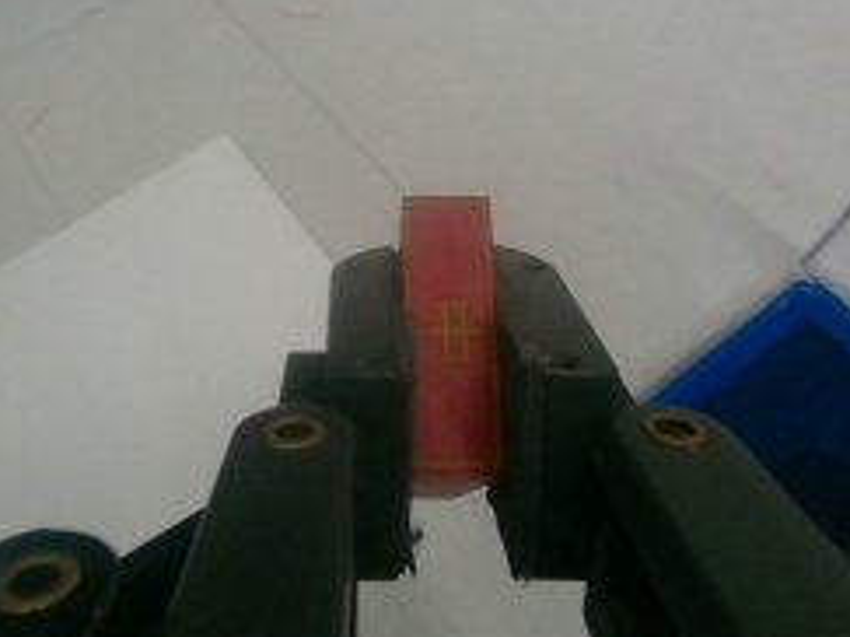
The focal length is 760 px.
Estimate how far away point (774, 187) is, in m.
0.223
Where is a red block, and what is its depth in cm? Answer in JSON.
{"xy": [445, 222], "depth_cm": 9.7}
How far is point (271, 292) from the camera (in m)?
0.219
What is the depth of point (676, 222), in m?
0.220
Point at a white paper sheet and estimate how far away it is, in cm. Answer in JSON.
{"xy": [40, 407], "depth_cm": 20.7}
